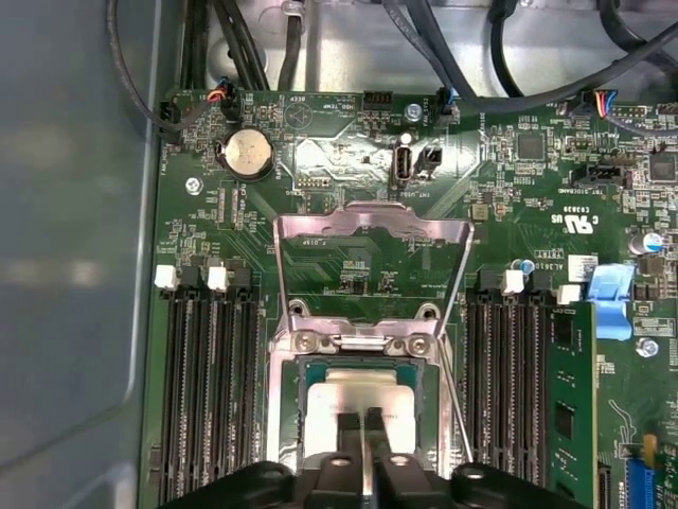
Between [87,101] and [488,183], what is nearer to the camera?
[87,101]

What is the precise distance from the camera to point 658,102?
195mm

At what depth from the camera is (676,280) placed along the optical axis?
17.8 centimetres

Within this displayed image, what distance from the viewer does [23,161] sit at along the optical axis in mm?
105

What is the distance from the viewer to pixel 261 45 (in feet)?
0.67

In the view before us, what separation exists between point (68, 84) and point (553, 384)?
0.20 metres

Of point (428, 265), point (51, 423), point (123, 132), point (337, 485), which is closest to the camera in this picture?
point (337, 485)

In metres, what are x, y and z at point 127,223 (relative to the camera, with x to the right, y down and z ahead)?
(-0.081, -0.014, 0.162)

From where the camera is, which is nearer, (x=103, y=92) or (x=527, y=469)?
(x=103, y=92)

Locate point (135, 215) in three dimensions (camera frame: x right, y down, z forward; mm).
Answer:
(-81, -17, 168)

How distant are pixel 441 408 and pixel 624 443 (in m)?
0.08

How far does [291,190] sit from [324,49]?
0.08 meters

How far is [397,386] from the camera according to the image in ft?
0.55

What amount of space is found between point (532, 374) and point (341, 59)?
0.544ft

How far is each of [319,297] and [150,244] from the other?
0.247 ft

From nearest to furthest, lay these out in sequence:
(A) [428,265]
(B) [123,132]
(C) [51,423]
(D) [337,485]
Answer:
(D) [337,485] < (C) [51,423] < (B) [123,132] < (A) [428,265]

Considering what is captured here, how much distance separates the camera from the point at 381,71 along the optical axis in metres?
0.20

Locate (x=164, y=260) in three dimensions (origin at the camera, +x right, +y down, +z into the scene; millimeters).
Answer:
(-73, 1, 179)

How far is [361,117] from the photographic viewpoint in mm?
185

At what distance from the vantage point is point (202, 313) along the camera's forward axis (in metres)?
0.17

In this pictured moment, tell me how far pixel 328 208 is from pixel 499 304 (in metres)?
0.08

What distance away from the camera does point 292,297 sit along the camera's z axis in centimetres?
17.3

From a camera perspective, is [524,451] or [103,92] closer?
[103,92]
